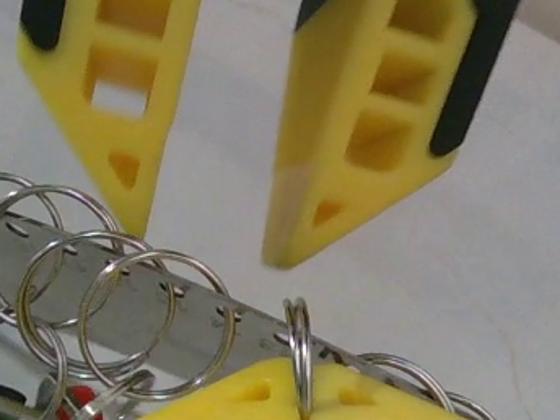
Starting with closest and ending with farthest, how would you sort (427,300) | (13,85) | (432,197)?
(13,85), (427,300), (432,197)

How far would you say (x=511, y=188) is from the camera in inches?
19.69

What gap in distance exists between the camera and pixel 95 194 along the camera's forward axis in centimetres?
31.3

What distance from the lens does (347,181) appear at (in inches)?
4.47

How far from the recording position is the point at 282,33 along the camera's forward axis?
0.457 m

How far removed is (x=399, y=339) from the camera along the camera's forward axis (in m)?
0.362

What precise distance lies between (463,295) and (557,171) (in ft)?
0.689

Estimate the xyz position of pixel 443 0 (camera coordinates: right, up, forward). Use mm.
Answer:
(28, 36, 106)

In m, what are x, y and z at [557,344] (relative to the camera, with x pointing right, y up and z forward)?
(0.186, -0.090, 0.429)

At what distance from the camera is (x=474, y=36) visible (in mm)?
108

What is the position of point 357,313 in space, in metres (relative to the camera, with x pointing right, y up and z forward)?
(0.043, -0.057, 0.357)

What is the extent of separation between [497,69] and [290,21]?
237mm

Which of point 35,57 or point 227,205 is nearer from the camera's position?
point 35,57

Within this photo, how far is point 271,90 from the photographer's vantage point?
16.45 inches

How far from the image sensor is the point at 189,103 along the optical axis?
0.376 m

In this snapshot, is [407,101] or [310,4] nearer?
[407,101]

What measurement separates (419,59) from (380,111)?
0.44 inches

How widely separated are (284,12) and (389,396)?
0.426 meters

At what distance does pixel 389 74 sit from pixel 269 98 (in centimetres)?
30.6

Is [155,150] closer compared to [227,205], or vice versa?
[155,150]

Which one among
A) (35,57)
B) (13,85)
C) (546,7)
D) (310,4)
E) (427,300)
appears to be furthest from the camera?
(546,7)

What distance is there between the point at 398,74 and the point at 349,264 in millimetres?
268

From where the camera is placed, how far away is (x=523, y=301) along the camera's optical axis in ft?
1.420
